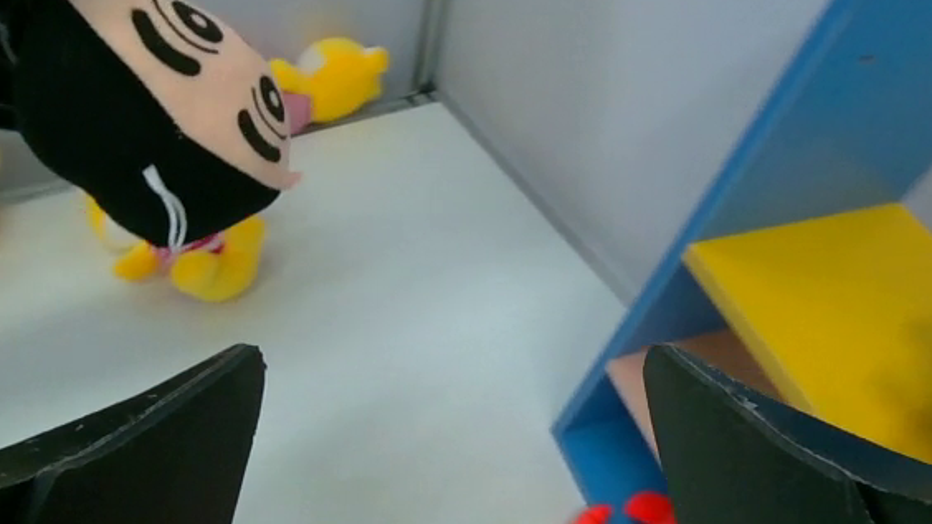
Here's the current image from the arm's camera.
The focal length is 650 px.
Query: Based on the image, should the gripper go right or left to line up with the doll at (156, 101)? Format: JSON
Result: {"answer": "left"}
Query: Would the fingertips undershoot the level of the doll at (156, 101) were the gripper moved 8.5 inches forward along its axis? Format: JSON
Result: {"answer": false}
